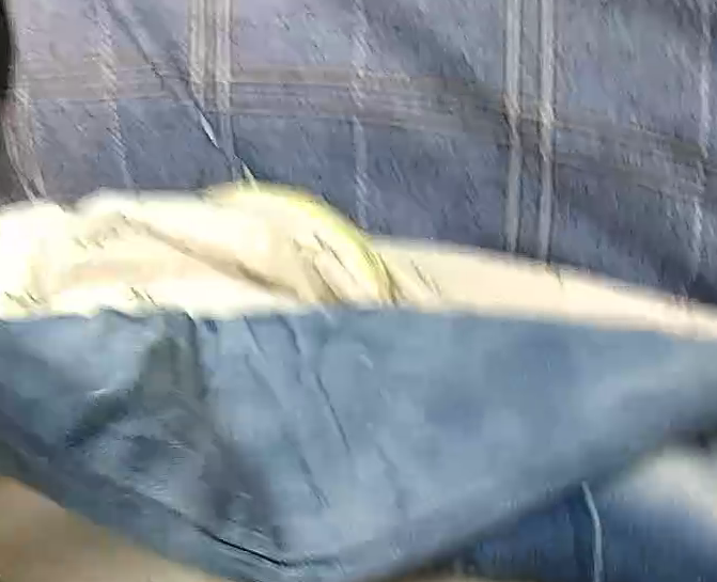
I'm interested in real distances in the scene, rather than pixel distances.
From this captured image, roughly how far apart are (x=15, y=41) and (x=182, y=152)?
144mm

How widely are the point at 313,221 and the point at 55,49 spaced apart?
20.3 cm

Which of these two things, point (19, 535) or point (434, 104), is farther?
point (434, 104)

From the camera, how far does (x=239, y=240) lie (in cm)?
29.4

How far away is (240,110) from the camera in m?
0.329

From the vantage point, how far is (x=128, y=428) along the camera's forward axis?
166 mm

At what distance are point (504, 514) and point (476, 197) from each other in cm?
17.4

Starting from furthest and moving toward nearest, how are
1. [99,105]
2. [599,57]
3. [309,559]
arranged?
[99,105], [599,57], [309,559]

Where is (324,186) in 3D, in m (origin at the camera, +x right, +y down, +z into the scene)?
(-0.015, -0.052, 0.325)

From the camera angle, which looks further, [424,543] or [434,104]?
[434,104]

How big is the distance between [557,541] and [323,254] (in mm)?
159

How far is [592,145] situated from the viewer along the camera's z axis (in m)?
0.283

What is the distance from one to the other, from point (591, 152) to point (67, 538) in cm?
26.3

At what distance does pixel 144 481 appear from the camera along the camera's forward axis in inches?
6.41

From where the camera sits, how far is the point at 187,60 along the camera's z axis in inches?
13.00

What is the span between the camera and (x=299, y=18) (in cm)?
30.8

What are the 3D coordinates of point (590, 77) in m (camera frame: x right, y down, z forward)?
(0.108, -0.100, 0.275)

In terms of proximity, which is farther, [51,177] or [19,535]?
[51,177]

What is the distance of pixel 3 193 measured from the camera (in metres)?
0.377

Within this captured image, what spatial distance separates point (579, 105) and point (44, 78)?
296 mm

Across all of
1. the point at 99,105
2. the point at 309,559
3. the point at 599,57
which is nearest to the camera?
the point at 309,559

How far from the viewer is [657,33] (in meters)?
0.259

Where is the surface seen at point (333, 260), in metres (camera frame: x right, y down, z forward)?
(-0.010, -0.013, 0.278)
